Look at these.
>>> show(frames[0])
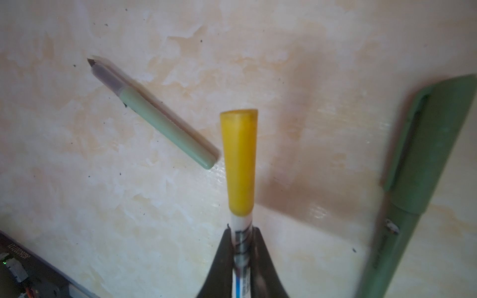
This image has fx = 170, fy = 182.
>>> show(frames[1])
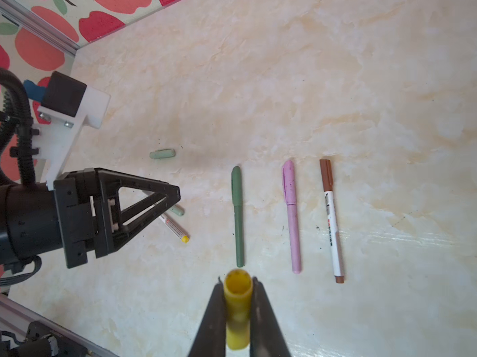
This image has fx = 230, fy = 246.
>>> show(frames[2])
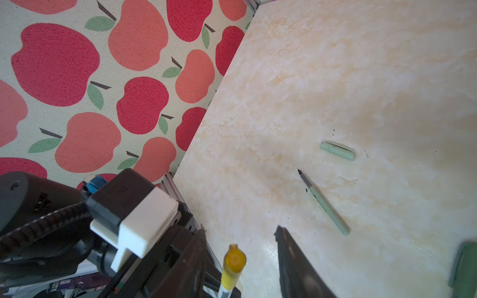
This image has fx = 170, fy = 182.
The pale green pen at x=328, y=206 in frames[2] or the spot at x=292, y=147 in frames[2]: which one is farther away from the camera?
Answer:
That would be the spot at x=292, y=147 in frames[2].
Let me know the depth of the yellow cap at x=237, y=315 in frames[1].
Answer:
The camera is 88 mm from the yellow cap at x=237, y=315 in frames[1].
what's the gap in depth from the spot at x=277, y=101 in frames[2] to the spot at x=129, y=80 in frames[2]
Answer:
85 mm behind.
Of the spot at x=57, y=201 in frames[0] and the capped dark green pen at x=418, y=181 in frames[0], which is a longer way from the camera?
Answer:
The more distant is the spot at x=57, y=201 in frames[0].
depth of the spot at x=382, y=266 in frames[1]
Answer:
Depth: 258 mm.
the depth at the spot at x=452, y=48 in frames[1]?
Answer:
264 mm.
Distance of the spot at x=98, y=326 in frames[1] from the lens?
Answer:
It's roughly 432 mm from the lens.
